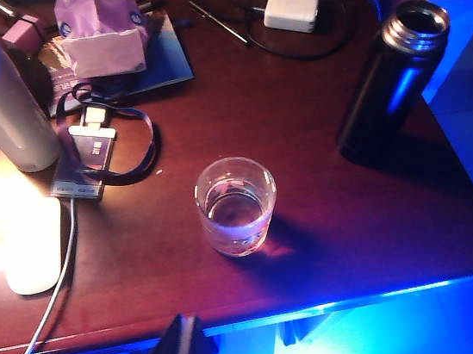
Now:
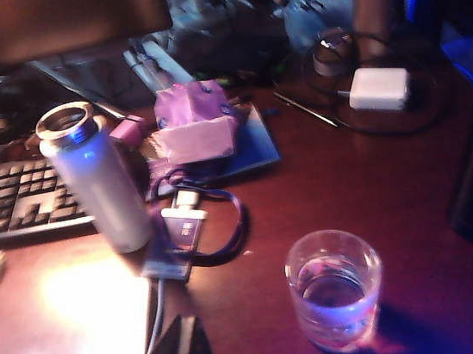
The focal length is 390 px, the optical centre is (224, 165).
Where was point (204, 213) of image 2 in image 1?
[115, 131]
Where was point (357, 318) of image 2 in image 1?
[253, 232]
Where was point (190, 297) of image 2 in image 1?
[103, 215]
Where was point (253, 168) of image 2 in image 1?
[166, 85]
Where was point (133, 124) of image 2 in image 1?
[30, 26]
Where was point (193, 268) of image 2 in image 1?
[105, 187]
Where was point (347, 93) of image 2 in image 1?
[262, 10]
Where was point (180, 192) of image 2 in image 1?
[89, 109]
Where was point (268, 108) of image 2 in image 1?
[183, 18]
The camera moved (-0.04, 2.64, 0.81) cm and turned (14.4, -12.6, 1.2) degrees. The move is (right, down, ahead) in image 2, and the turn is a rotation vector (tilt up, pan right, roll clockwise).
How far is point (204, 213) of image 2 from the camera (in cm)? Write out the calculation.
In image 1: (115, 131)
Lens distortion: small
Without the rotation = (115, 131) rotated by (-14.4, 12.6, -1.2) degrees = (204, 231)
Shift in y = 231 - 213 = 18 px
Pixels from centre = 231 - 165 = 66 px
Depth = (focal length × move down - pixels from centre × move ahead) / shift = (390 × 2.64 - 66 × 0.81) / 18 = (1029.6 - 53.46) / 18 = 976.14 / 18 = 54.2 cm
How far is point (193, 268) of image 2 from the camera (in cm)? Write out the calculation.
In image 1: (105, 187)
Lens distortion: small
Without the rotation = (105, 187) rotated by (-14.4, 12.6, -1.2) degrees = (193, 288)
Shift in y = 288 - 268 = 20 px
Pixels from centre = 288 - 165 = 123 px
Depth = (focal length × move down - pixels from centre × move ahead) / shift = (390 × 2.64 - 123 × 0.81) / 20 = (1029.6 - 99.63) / 20 = 929.97 / 20 = 46.5 cm
